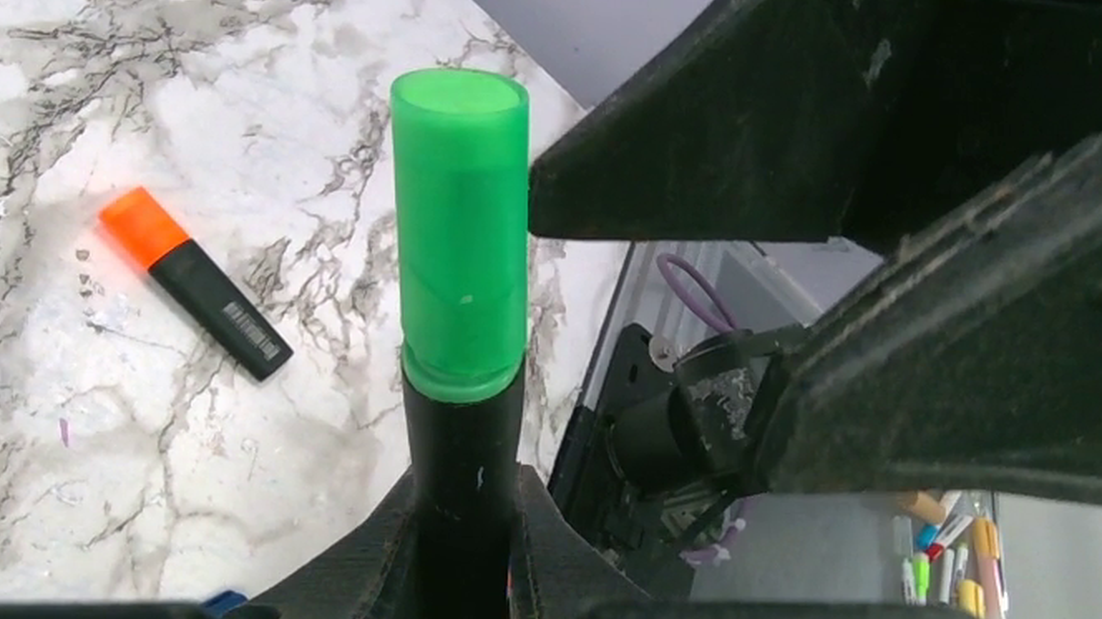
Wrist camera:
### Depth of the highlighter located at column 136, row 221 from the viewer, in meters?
Roughly 0.331 meters from the viewpoint.

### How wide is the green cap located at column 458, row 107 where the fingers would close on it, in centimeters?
I'd say 1.4 centimeters.

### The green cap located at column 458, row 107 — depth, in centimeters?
7.1 centimeters.

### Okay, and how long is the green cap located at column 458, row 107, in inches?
It measures roughly 1.5 inches.

